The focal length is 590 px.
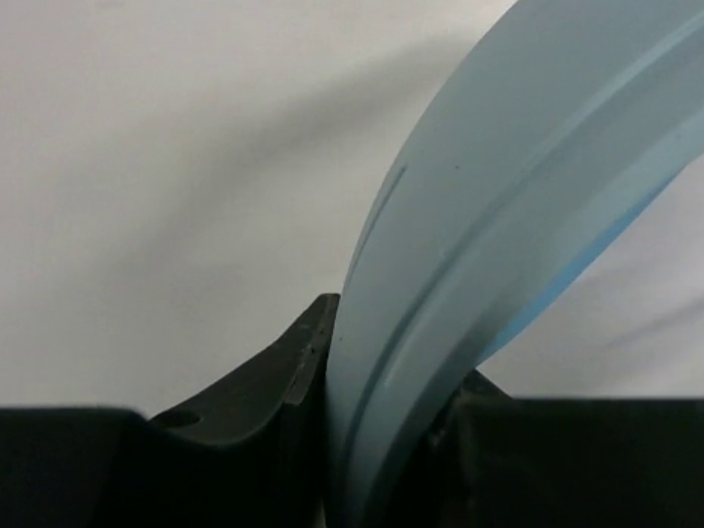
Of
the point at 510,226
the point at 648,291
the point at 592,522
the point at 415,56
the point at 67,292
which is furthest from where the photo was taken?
the point at 67,292

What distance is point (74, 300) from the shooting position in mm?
333

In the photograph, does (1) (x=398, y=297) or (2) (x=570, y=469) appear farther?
(1) (x=398, y=297)

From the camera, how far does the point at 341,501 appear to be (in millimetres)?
93

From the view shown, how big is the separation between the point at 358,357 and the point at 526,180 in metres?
0.038

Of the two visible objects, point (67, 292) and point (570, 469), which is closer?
point (570, 469)

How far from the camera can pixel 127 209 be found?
31.6 centimetres

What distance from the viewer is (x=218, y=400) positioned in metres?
0.084

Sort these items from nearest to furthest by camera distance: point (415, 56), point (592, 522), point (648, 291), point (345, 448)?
point (592, 522)
point (345, 448)
point (415, 56)
point (648, 291)

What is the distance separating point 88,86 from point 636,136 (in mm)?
297

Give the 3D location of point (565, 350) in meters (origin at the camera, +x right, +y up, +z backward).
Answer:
(0.119, -0.048, -0.323)

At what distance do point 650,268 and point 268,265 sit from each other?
0.673 ft

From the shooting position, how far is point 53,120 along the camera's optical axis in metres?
0.305

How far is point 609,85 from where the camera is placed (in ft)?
0.215

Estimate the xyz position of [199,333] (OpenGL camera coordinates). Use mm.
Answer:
(-85, -38, -335)

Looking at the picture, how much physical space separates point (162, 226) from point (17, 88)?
0.098m

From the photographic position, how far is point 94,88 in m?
0.298

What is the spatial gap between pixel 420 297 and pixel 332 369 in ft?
0.093

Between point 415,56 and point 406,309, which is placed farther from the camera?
point 415,56

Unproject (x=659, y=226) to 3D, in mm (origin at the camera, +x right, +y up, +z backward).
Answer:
(162, 20, -299)

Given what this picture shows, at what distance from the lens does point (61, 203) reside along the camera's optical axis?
0.317m

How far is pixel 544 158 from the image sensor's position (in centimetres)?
6.8
